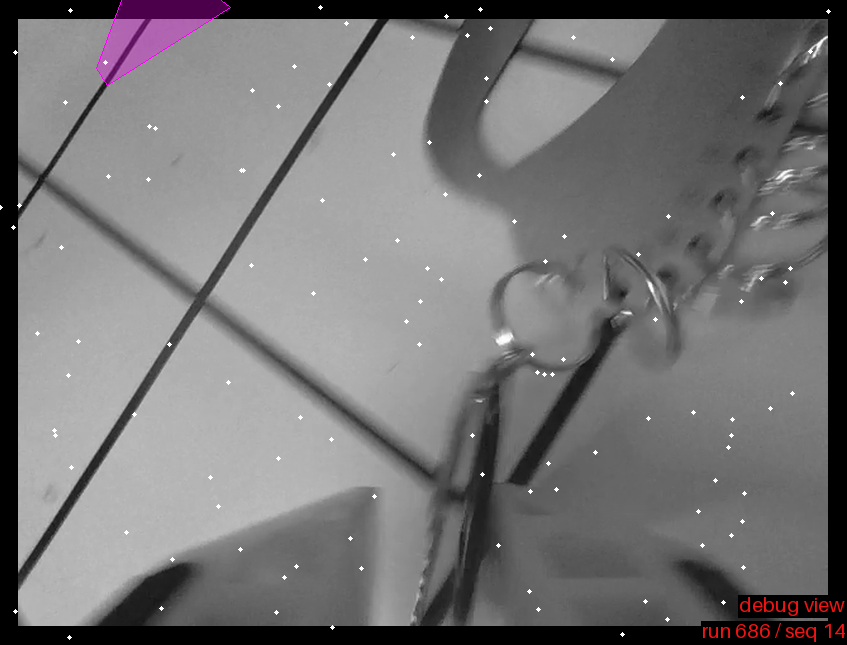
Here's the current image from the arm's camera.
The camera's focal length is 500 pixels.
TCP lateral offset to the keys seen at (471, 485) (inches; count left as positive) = -0.3
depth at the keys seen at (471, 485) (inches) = 4.1
